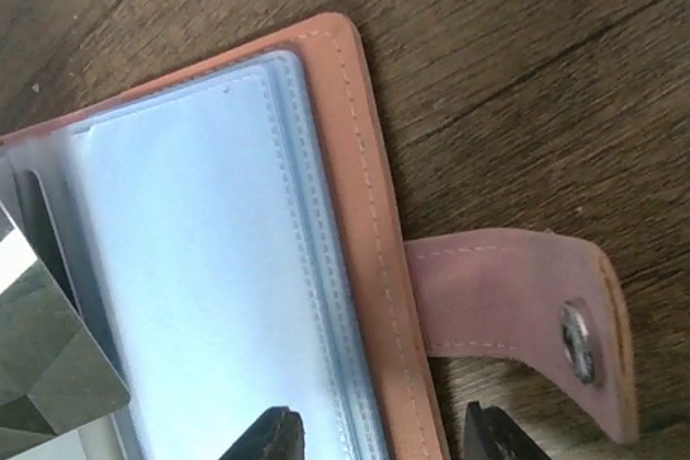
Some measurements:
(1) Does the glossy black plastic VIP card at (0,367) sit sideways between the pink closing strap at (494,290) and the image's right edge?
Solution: No.
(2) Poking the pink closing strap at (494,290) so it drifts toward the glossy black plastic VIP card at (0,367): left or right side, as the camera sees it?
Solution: Right.
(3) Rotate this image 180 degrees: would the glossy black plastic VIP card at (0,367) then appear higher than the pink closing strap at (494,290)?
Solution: Yes.
